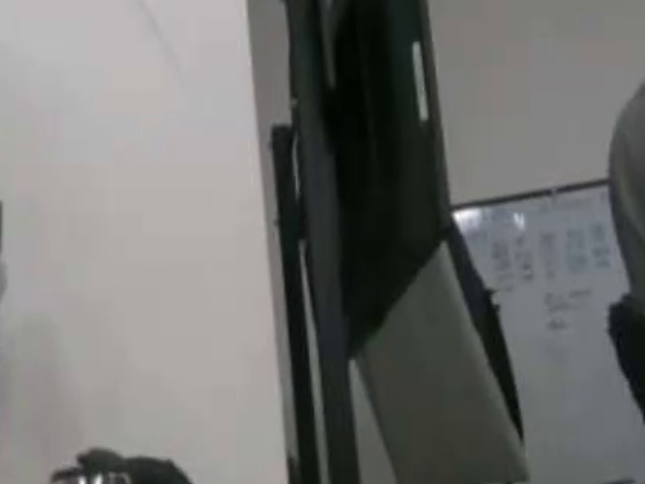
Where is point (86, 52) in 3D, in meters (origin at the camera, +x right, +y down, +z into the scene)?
(-0.326, -0.197, 1.011)

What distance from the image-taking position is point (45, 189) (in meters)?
0.988

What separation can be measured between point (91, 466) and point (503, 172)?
250.0cm

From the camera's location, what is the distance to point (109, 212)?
0.993 meters

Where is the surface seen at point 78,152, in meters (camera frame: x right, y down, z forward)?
(-0.333, -0.092, 0.996)

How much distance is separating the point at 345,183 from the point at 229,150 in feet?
0.854

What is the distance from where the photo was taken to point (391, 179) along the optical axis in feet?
3.406

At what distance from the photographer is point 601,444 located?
2716mm

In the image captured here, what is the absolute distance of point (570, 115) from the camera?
314.2 cm

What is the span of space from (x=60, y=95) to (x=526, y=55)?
2.514 meters

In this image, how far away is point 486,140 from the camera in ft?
10.158

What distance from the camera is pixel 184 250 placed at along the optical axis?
0.995 metres

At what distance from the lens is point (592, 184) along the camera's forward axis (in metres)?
2.945

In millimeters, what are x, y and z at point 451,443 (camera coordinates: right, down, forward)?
(315, 376, 1889)

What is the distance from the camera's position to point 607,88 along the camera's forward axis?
3.178 meters

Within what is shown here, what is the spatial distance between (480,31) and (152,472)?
2632 mm

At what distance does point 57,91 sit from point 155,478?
43.2 cm

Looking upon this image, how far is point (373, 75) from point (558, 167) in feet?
7.057
